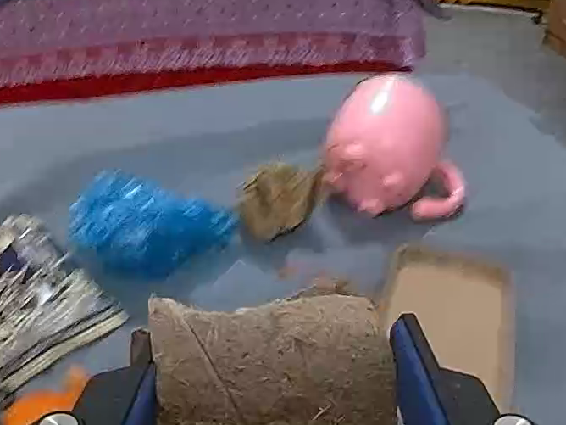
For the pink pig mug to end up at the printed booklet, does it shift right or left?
Left
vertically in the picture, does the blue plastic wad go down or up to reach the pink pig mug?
Up
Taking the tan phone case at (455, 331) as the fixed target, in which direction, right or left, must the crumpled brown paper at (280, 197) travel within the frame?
Right
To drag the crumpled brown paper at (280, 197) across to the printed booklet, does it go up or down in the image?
Down
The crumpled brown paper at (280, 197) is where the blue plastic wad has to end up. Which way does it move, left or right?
Right
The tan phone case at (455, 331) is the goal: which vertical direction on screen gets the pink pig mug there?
Down
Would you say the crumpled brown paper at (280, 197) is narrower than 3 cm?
No
